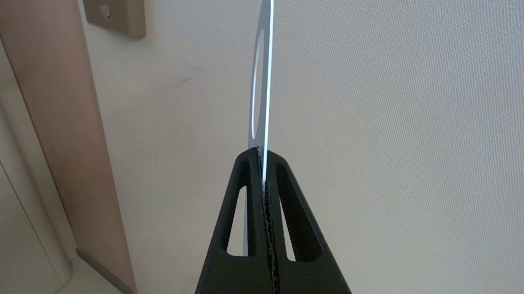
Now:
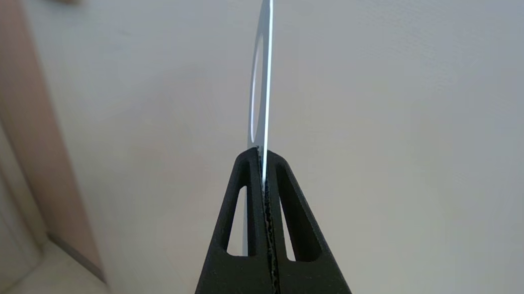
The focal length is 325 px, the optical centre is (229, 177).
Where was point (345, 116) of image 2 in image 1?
[473, 167]
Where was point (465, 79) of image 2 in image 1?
out of view
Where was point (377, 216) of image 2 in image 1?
[492, 273]
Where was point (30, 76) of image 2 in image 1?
[79, 97]
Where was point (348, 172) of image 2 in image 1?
[462, 225]
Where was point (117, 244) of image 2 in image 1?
[158, 268]
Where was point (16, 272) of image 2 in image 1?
[46, 289]
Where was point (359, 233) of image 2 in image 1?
[464, 287]
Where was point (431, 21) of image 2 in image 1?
out of view
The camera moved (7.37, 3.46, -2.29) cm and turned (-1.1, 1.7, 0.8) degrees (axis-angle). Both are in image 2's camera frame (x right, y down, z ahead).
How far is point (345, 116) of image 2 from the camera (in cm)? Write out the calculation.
Same point in image 1: (473, 167)
Lens distortion: small
Without the rotation = (473, 167) rotated by (1.1, -1.7, -0.8) degrees = (458, 158)
Parallax in x = 458 − 345 = 113 px
Pixels from centre = 458 − 229 = 229 px
Depth = (focal length × move right − pixels from centre × move ahead) ÷ parallax = (325 × 7.37 − 229 × (-2.29)) ÷ 113 = (2395.25 − (-524.41)) ÷ 113 = 2919.66 ÷ 113 = 25.8 cm
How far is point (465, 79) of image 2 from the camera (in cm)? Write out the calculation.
Same point in image 1: out of view, so can't triangulate
Depth ≈ 19.5 cm
